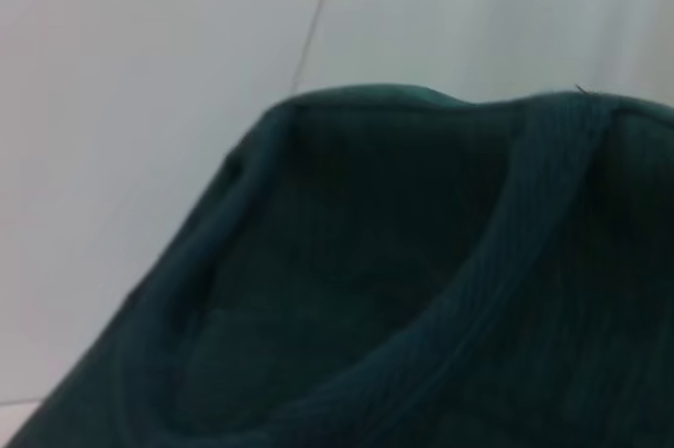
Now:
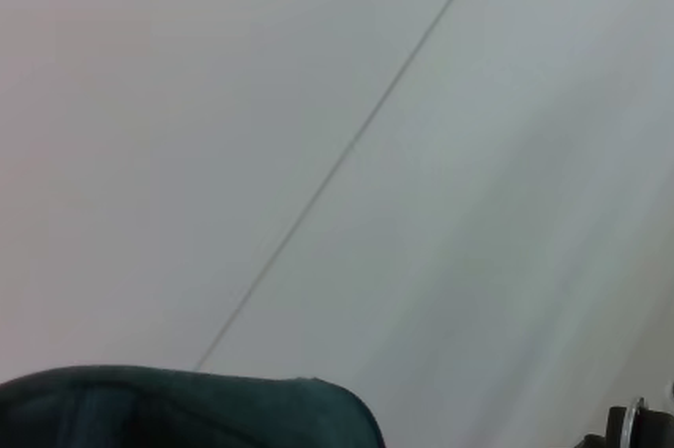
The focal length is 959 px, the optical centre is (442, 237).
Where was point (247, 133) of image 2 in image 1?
out of view
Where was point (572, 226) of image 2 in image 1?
out of view
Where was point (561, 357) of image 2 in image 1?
[639, 48]
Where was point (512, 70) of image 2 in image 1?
out of view
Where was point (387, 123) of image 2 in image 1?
out of view
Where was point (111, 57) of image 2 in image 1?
out of view
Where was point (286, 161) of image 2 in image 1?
out of view
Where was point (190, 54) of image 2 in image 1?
out of view
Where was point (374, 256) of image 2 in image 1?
out of view
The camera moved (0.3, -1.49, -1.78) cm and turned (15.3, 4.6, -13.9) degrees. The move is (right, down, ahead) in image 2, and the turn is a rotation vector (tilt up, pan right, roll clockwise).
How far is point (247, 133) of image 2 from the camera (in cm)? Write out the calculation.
Match in image 1: out of view, so can't triangulate
Depth by eye ~ 58.2 cm
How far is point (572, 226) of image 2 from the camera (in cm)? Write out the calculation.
Match in image 1: out of view, so can't triangulate
Depth by eye ~ 107.8 cm
